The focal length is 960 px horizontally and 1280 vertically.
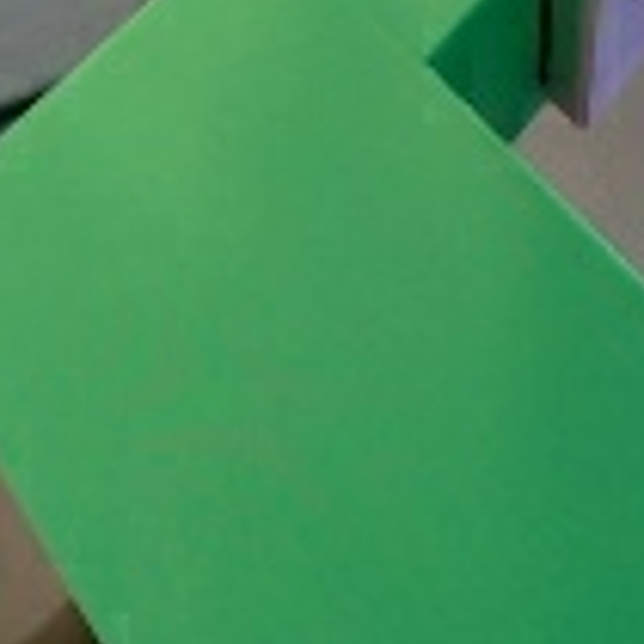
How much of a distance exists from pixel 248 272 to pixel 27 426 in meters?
0.03

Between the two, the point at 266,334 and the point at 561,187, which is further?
the point at 561,187

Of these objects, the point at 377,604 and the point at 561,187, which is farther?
the point at 561,187

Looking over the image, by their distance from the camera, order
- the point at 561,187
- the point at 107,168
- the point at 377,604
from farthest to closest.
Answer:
the point at 561,187 → the point at 107,168 → the point at 377,604

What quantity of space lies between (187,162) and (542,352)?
0.04m

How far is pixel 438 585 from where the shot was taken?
0.09 m

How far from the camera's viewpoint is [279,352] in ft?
0.33

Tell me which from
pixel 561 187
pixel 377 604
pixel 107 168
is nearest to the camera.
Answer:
pixel 377 604

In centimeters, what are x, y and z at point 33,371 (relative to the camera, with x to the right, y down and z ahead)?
(-3.0, 0.4, 10.7)

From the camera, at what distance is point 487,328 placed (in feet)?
0.32

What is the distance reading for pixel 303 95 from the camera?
111mm

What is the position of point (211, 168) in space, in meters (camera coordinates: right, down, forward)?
(-0.012, -0.013, 0.110)

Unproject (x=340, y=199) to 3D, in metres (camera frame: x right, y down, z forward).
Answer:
(0.002, -0.010, 0.106)

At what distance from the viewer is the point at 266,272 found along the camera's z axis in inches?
4.13

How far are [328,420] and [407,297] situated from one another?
0.01 m

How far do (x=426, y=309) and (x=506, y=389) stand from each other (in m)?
0.01

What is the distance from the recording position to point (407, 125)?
0.353ft

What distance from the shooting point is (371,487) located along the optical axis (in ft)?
0.31

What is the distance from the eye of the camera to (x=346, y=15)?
114 mm

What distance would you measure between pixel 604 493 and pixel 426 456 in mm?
17

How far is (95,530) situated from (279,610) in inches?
0.78

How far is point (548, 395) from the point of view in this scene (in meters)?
0.10
